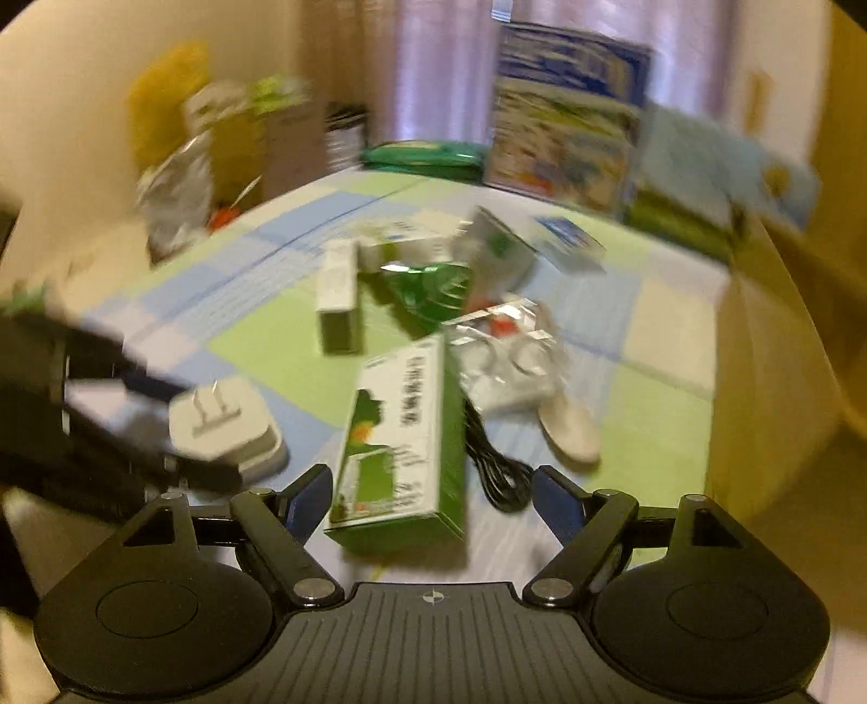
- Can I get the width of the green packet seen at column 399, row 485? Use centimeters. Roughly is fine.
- ~6 cm
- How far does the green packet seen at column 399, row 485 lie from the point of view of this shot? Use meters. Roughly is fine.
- ~0.16 m
